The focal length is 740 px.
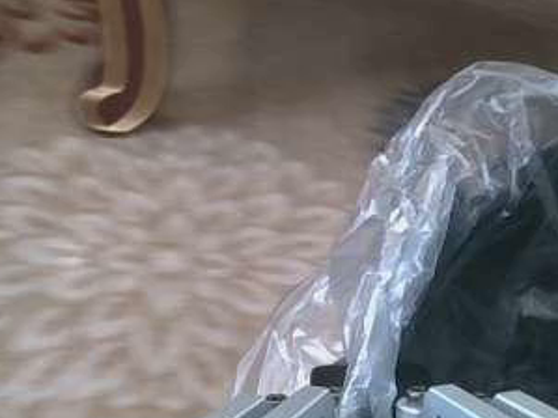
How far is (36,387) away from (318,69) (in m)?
0.606

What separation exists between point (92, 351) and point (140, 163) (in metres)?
0.256

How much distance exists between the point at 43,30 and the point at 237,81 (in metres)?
0.263

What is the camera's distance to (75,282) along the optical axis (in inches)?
25.97

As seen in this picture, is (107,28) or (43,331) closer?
(43,331)

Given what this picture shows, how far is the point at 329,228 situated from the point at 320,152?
137 millimetres

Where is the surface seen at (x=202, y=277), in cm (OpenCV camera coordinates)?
(-7.0, 6.3, 68.6)

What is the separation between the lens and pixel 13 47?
0.938 meters

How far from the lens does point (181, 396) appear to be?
23.03 inches

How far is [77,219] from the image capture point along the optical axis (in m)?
0.721

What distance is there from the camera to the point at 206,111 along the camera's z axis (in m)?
0.898

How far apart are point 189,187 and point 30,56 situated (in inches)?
11.95

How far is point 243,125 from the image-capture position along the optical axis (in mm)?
886

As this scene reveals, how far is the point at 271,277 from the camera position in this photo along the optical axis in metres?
0.699

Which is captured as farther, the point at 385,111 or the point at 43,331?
the point at 385,111

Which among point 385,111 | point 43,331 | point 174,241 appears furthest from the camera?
point 385,111

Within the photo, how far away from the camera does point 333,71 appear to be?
40.30 inches

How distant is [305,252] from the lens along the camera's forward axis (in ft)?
2.398

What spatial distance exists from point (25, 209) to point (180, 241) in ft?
0.492

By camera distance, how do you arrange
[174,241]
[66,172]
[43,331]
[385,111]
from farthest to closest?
[385,111] → [66,172] → [174,241] → [43,331]

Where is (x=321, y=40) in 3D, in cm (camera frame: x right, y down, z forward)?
(6.5, -25.1, 109.3)

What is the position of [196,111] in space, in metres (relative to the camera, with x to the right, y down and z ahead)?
(-0.098, -0.118, 0.895)
